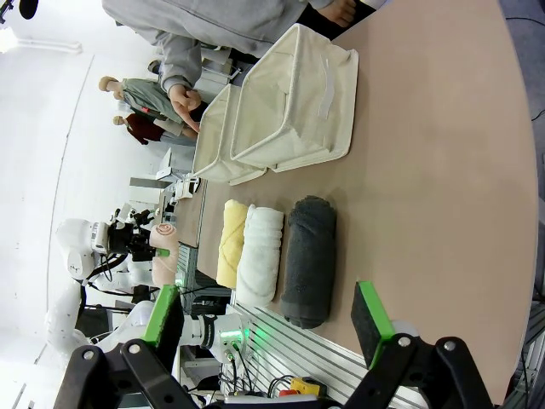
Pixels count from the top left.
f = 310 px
What distance separates the spot at (x=202, y=191) from the grey towel seen at (x=308, y=260)? Reply in plain English. Answer: I'd say 69.6 inches.
Give me the depth of the spot at (x=466, y=197). Reply in plain English. Answer: The camera is 12.2 inches from the spot at (x=466, y=197).
between the spot at (x=457, y=232) and the grey towel seen at (x=308, y=260) which is further from camera
Reply in plain English. Answer: I'd go with the grey towel seen at (x=308, y=260).
